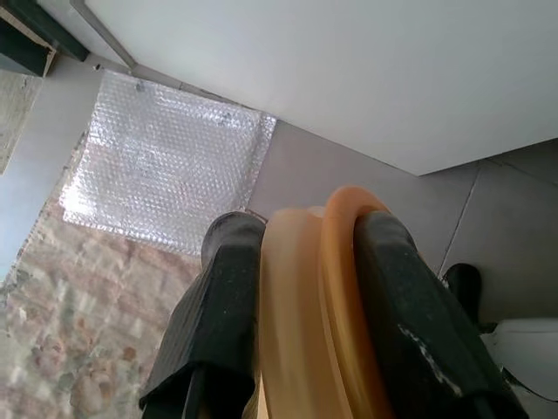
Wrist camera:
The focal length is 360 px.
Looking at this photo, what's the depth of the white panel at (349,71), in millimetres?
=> Roughly 365 mm.
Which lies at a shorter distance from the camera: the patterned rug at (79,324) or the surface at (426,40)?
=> That would be the surface at (426,40).
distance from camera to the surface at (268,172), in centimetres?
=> 64.1 cm.
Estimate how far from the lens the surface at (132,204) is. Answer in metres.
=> The depth is 0.627 m.
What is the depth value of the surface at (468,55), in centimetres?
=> 26.8 cm or so.
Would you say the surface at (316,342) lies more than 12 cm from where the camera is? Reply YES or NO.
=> NO
